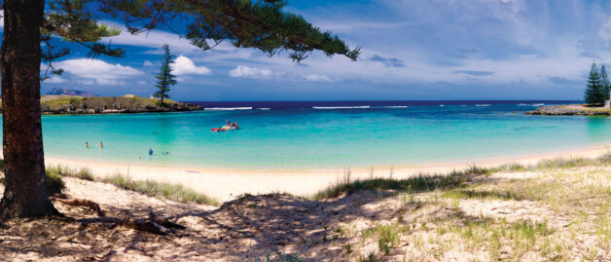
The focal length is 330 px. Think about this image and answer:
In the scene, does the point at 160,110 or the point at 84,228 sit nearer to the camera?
the point at 84,228

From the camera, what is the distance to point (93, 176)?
794 centimetres

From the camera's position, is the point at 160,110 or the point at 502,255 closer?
the point at 502,255

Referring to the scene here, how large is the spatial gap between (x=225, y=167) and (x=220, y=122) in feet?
107

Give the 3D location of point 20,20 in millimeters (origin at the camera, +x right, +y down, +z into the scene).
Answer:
(-3462, -1337, 3916)

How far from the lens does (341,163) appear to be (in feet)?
57.2

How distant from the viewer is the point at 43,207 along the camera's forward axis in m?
4.20

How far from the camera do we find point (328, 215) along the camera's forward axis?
5170 millimetres

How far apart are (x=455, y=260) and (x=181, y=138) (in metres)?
28.0

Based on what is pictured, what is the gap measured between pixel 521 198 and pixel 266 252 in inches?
142

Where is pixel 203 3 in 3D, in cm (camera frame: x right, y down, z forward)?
(-146, -183, 471)

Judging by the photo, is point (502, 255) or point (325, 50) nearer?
point (502, 255)

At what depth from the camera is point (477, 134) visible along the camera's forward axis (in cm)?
2968

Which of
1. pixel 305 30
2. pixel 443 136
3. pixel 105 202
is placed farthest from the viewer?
pixel 443 136

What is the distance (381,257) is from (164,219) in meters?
3.26

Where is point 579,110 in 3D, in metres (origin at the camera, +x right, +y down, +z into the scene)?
(44.88, -3.34, 56.07)

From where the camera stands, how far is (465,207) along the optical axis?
14.3 feet

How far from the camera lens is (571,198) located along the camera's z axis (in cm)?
444

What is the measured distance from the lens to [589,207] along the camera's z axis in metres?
3.93

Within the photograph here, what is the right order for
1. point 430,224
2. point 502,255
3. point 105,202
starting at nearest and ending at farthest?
point 502,255 → point 430,224 → point 105,202

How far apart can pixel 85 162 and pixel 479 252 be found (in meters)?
19.1

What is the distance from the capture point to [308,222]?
4936 millimetres

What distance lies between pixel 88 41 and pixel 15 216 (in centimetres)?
401
